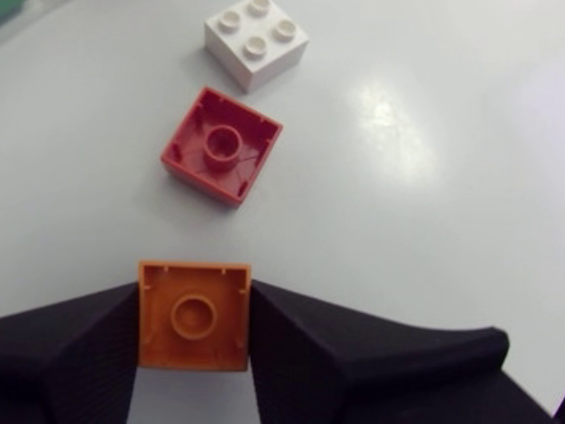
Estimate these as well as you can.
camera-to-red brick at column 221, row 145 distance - 12.7cm
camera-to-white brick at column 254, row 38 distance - 12.9cm
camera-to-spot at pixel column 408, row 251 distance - 15.2cm
